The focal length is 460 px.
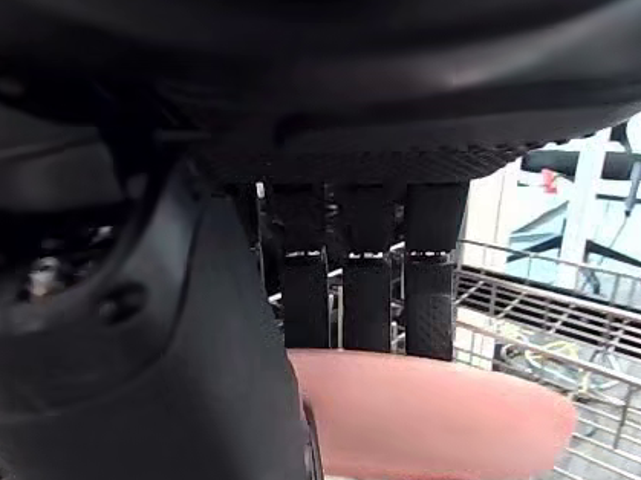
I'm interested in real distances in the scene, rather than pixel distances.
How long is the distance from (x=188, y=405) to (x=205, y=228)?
2.3 cm

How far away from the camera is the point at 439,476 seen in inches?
4.73

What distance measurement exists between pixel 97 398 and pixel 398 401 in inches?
3.08

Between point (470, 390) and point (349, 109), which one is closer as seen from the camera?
point (349, 109)

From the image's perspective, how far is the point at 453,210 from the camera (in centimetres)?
12.5

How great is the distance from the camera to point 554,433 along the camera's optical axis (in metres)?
0.122

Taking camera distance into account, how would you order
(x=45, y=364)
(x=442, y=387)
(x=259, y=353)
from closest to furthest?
(x=45, y=364), (x=259, y=353), (x=442, y=387)

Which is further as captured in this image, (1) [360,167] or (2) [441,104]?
(1) [360,167]

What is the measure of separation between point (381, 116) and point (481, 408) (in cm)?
8.9

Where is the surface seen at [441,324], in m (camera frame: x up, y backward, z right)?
(-0.024, -0.132, 0.035)

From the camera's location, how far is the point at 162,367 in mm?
59

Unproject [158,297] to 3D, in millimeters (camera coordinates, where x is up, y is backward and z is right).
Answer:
(-7, -56, -19)

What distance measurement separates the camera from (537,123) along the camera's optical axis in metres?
0.064

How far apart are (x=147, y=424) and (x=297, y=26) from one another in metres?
0.051

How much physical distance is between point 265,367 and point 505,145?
0.053 metres

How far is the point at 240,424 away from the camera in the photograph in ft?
0.237

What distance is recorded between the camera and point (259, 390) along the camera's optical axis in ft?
0.249

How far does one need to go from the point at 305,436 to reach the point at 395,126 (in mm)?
65

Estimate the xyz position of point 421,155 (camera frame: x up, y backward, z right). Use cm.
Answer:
(1.5, -7.9, 1.8)

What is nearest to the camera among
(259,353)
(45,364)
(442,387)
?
(45,364)

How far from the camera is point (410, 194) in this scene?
12.2cm

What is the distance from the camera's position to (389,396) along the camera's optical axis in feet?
0.381

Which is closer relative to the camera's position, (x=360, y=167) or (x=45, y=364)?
(x=45, y=364)
